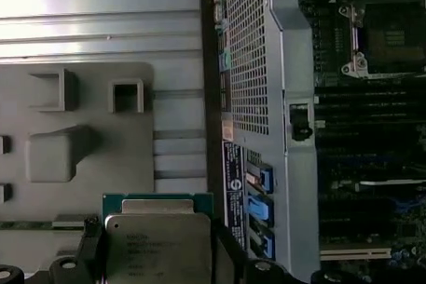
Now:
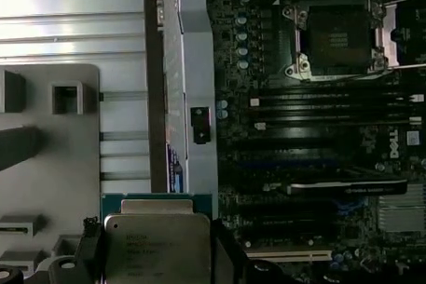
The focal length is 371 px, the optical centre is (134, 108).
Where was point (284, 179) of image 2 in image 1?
[354, 176]
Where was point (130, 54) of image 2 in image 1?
[185, 52]
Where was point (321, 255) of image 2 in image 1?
[380, 253]
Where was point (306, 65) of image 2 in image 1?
[363, 63]
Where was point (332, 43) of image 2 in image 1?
[389, 41]
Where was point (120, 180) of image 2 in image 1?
[175, 178]
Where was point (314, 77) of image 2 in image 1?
[371, 75]
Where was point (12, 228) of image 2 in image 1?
[69, 227]
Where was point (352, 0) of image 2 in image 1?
out of view
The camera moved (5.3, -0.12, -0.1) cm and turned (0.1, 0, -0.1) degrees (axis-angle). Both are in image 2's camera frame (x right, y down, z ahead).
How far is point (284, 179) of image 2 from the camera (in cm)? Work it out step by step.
In image 1: (354, 176)
Lens distortion: small
Without the rotation = (354, 176) rotated by (-0.1, 0, 0.1) degrees = (354, 177)
Disparity in x = 354 − 284 = 70 px
Pixels from centre = 354 − 134 = 220 px
Depth = (focal length × move right − pixels from centre × move ahead) ÷ disparity = (371 × 5.3 − 220 × (-0.1)) ÷ 70 = (1966.3 − (-22)) ÷ 70 = 1988.3 ÷ 70 = 28.4 cm
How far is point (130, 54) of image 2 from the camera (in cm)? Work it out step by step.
In image 1: (185, 52)
Lens distortion: small
Without the rotation = (185, 52) rotated by (-0.1, 0, 0.1) degrees = (185, 53)
Disparity in x = 185 − 130 = 55 px
Pixels from centre = 185 − 134 = 51 px
Depth = (focal length × move right − pixels from centre × move ahead) ÷ disparity = (371 × 5.3 − 51 × (-0.1)) ÷ 55 = (1966.3 − (-5.1)) ÷ 55 = 1971.4 ÷ 55 = 35.8 cm
